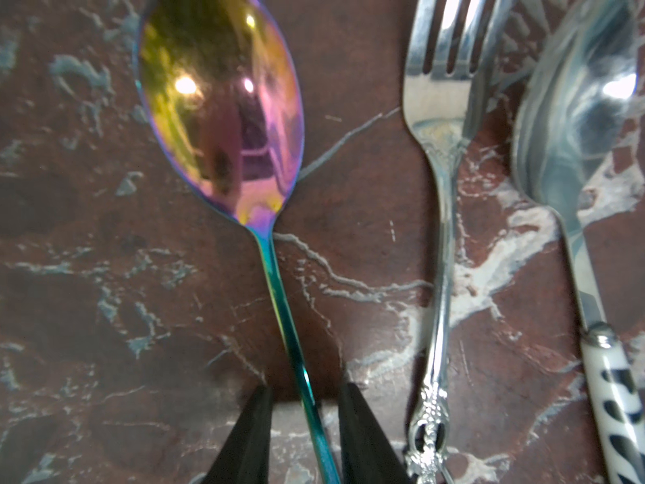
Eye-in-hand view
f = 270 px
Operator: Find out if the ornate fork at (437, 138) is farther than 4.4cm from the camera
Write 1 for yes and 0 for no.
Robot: 1
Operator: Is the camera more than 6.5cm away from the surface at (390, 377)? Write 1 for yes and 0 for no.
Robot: 1
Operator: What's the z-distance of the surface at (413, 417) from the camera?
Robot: 10.3cm, roughly.
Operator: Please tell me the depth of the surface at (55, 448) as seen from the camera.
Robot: The surface at (55, 448) sits about 9.1cm away.
